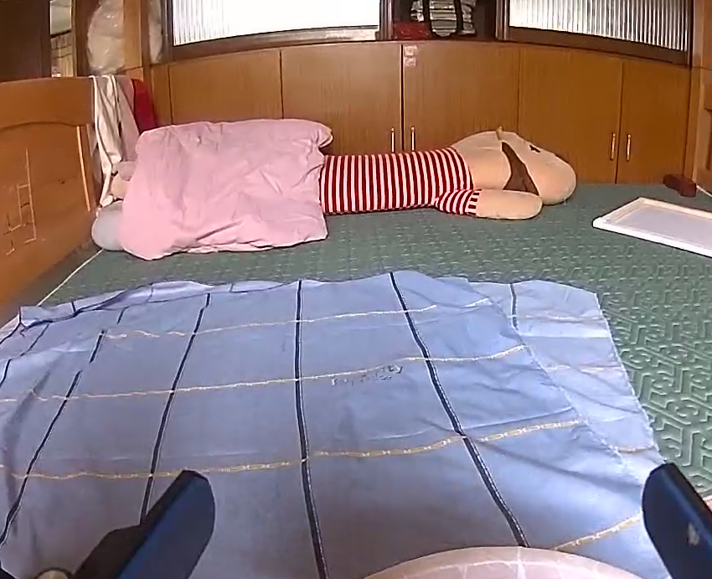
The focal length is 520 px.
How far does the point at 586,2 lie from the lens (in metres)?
1.440

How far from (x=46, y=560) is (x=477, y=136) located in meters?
1.355

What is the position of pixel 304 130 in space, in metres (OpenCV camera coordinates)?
(-0.144, -0.420, 1.319)

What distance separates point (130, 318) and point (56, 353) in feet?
0.479

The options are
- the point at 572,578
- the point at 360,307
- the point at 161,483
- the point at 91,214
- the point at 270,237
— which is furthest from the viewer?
the point at 91,214

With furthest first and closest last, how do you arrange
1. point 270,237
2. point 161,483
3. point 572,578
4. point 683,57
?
point 683,57
point 270,237
point 161,483
point 572,578

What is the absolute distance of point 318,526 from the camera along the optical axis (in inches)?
15.92

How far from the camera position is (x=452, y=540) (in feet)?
1.240

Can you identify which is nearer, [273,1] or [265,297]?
[265,297]

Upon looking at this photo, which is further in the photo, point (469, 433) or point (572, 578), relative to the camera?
point (469, 433)

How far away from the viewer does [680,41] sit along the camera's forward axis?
1451 millimetres

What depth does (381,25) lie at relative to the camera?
1.540m

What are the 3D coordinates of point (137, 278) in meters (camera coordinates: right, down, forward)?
(-0.453, -0.028, 1.001)

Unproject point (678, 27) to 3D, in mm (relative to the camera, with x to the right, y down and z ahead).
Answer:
(1124, -996, 1431)

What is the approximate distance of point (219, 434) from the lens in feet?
1.745

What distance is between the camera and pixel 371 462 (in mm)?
475

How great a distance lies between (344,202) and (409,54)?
0.595 m

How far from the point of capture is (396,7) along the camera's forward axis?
5.094ft

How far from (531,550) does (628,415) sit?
0.294m

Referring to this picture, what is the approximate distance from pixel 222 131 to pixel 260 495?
3.640ft

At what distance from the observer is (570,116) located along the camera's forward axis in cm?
155.6

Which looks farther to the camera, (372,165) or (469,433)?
(372,165)

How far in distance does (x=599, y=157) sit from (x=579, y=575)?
1653 millimetres
